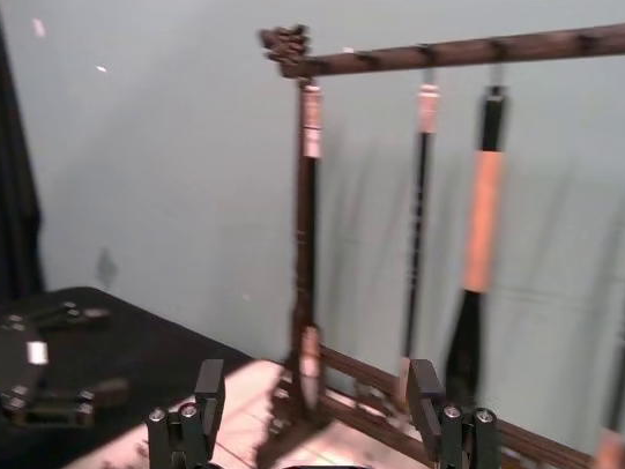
I want to know how far the surface at (280, 211) is from the camera. Measure in millimeters.
539 millimetres
depth check: the surface at (358, 56) beyond the surface at (98, 229)? Write 1 for yes and 0 for no.
0
Depth-wise, which is further back, the surface at (603, 466) or the surface at (527, 104)?
the surface at (527, 104)
Which one is more in the foreground, the surface at (433, 65) or the surface at (600, 284)?
the surface at (433, 65)
What's the distance between the surface at (280, 211) and the surface at (433, 65) in millimeters?
293 millimetres
